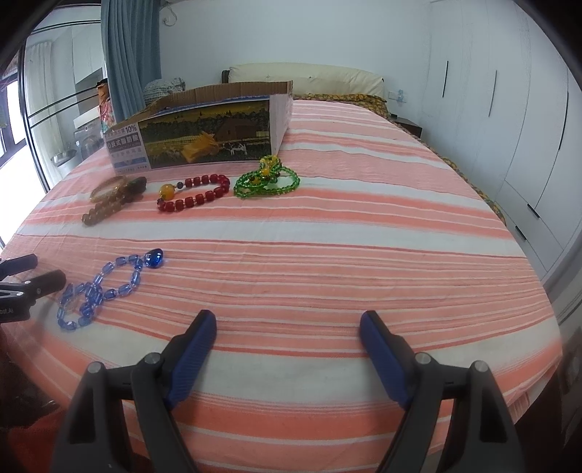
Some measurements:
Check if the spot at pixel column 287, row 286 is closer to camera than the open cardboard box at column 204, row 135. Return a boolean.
true
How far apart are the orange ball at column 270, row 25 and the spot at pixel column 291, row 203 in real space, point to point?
no orange ball visible
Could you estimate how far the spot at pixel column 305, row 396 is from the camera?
0.090m
